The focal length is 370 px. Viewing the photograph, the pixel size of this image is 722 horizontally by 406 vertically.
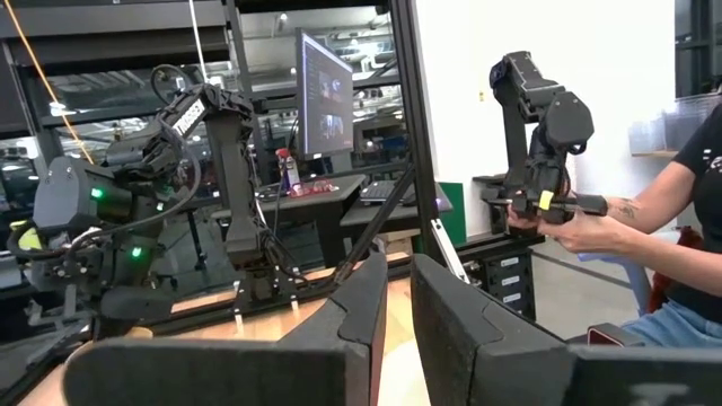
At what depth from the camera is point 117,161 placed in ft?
1.467

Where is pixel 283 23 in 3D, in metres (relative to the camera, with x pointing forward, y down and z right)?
(3.382, -1.709, -0.748)

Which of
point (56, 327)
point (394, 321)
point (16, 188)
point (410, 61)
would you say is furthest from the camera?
point (16, 188)

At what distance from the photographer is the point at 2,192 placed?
8.810ft

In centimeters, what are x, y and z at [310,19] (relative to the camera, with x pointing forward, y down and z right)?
(344.6, -177.2, -50.5)

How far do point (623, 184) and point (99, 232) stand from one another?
2.806 m

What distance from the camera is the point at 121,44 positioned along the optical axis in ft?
8.277

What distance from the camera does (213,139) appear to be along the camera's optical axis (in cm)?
67.1

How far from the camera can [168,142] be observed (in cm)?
49.3

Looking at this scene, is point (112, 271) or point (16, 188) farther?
point (16, 188)

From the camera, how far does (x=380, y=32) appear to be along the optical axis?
3.633 metres

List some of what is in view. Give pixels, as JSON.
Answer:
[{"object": "person", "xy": [666, 238]}]

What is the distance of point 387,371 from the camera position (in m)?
0.477

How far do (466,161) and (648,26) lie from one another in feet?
4.301

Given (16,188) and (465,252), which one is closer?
(465,252)

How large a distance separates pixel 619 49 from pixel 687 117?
1.970ft

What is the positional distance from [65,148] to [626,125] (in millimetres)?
3912

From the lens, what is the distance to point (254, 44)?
3.315 meters
